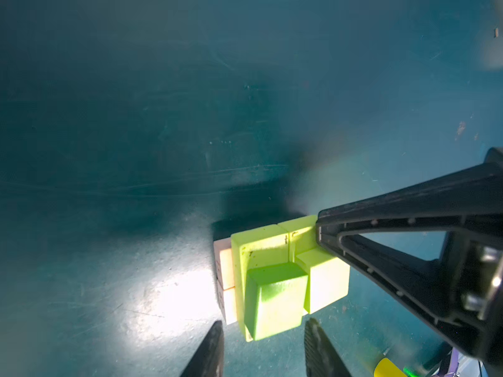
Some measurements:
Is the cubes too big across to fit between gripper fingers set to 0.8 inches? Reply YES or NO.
YES
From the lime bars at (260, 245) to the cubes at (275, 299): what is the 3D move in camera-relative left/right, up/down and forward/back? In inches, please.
0.3 right / 1.0 down / 0.2 back
